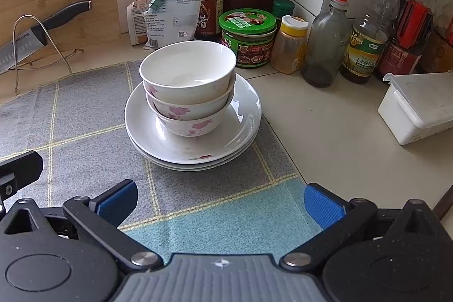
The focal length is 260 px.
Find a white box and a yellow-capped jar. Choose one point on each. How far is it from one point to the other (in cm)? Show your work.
White box: at (429, 107), depth ≈ 31.7 cm
Yellow-capped jar: at (292, 45), depth ≈ 42.4 cm
Difference in the image plane ≈ 23.9 cm
Depth difference = 42.4 - 31.7 = 10.7 cm
Total distance = √(difference in the image plane² + depth difference²) = √(23.9² + 10.7²) = 26.2 cm
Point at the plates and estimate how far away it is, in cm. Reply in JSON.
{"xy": [245, 114], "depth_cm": 34.6}
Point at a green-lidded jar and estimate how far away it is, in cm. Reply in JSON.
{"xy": [248, 24], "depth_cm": 42.4}
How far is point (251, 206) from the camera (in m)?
0.298
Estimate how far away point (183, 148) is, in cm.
32.7
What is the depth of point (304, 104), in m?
0.414
